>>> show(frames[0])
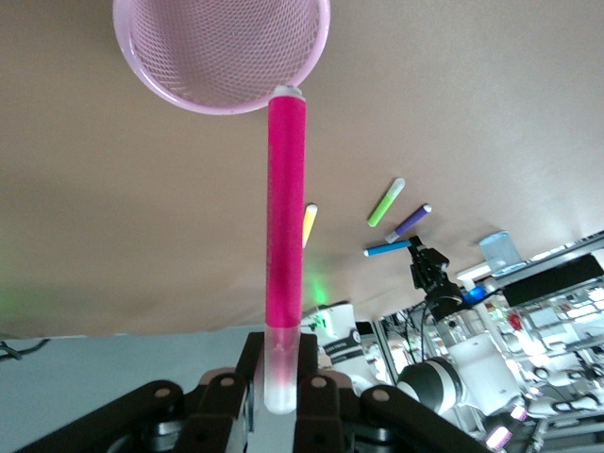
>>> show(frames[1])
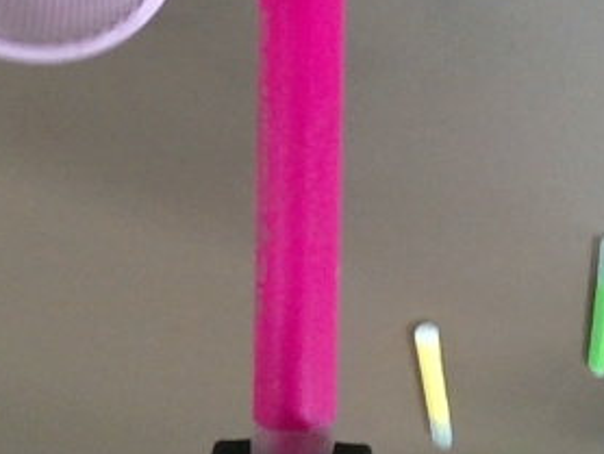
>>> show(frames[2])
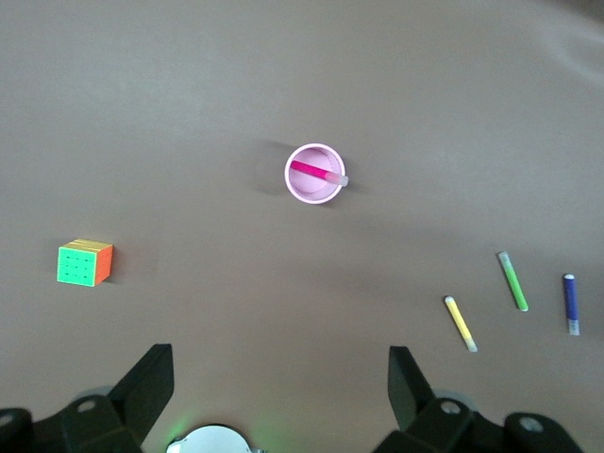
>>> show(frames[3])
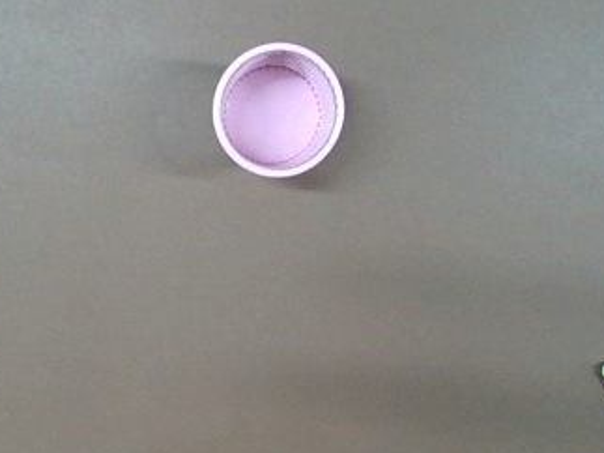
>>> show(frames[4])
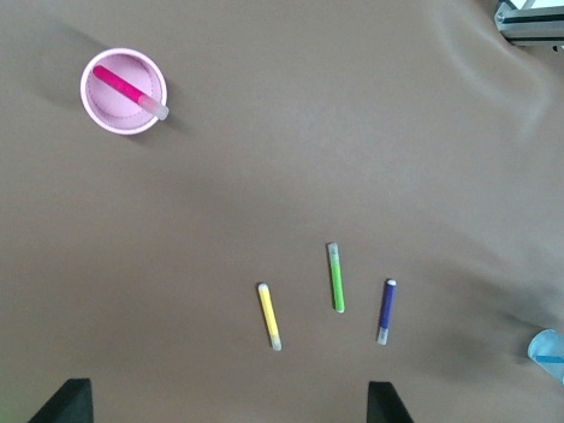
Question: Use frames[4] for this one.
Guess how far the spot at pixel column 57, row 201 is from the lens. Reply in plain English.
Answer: Measured from the camera, the spot at pixel column 57, row 201 is 23.6 inches away.

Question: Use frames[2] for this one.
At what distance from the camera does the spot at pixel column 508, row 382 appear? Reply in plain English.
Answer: The camera sees the spot at pixel column 508, row 382 at a depth of 29.8 inches.

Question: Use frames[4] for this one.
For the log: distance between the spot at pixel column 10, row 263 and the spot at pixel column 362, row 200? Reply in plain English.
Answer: distance from the spot at pixel column 10, row 263 to the spot at pixel column 362, row 200 is roughly 20.8 inches

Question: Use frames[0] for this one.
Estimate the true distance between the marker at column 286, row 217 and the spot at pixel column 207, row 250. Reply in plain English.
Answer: The real-world distance between the marker at column 286, row 217 and the spot at pixel column 207, row 250 is approximately 17.9 inches.

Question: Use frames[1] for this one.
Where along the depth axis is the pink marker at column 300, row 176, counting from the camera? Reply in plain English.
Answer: Along the camera's viewing axis, the pink marker at column 300, row 176 is 5.2 inches out.

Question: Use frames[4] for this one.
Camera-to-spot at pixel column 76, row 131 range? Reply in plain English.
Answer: Relative to the camera, the spot at pixel column 76, row 131 sits at a depth of 23.0 inches.

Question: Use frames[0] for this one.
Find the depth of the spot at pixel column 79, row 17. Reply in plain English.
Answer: Measured from the camera, the spot at pixel column 79, row 17 is 8.6 inches away.

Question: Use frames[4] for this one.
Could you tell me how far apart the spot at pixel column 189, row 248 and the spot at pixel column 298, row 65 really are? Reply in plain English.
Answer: From the spot at pixel column 189, row 248 to the spot at pixel column 298, row 65 it is 12.0 inches.

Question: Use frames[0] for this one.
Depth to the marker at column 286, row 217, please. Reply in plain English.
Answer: Relative to the camera, the marker at column 286, row 217 sits at a depth of 5.2 inches.

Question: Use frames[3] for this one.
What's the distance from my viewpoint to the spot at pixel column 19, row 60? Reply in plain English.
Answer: Relative to the camera, the spot at pixel column 19, row 60 sits at a depth of 22.9 inches.

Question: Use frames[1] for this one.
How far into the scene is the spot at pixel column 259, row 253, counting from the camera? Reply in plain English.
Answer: From the lens, the spot at pixel column 259, row 253 is about 5.5 inches away.

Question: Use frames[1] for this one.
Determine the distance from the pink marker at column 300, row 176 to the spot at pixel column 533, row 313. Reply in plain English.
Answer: A string stretched from the pink marker at column 300, row 176 to the spot at pixel column 533, row 313 would measure 18.6 inches.

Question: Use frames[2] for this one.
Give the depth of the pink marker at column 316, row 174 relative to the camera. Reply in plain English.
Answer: In camera coordinates, the pink marker at column 316, row 174 has a depth of 22.9 inches.

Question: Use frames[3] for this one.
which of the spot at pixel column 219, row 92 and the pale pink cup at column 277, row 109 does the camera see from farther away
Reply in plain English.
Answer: Of the spot at pixel column 219, row 92 and the pale pink cup at column 277, row 109, the one with the larger depth is the pale pink cup at column 277, row 109.

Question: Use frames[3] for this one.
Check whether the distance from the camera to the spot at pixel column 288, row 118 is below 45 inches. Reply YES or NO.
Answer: YES

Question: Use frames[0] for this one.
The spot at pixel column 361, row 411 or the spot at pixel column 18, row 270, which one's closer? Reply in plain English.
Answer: Between the spot at pixel column 18, row 270 and the spot at pixel column 361, row 411, the one more in the foreground is the spot at pixel column 361, row 411.

